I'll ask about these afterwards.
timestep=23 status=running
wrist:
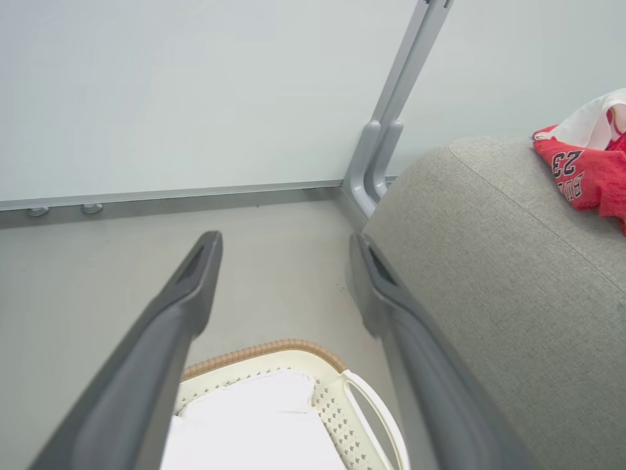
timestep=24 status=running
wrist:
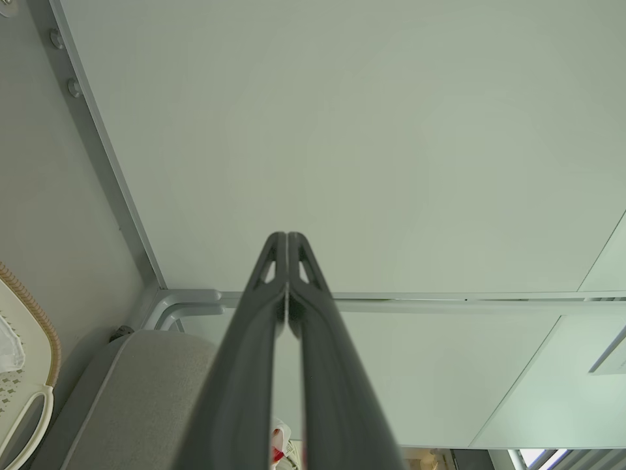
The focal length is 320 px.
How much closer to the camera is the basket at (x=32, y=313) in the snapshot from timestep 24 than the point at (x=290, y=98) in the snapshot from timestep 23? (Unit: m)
0.199 meters.

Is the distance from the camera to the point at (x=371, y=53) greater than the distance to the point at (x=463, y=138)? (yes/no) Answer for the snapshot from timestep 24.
No.

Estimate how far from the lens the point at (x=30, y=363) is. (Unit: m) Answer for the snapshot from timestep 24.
0.394 meters.

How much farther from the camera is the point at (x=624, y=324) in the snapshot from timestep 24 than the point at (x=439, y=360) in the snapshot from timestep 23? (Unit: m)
0.881 meters.

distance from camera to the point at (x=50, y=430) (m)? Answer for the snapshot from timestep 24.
0.533 meters.

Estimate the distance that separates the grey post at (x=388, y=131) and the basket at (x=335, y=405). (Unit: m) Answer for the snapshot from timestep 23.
0.584 meters.

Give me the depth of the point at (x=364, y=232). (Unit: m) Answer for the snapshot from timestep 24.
0.771 meters.

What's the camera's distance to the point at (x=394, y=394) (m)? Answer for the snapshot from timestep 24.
1.211 meters.

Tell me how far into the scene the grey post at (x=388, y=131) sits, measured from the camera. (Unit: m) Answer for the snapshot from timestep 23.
0.740 meters.

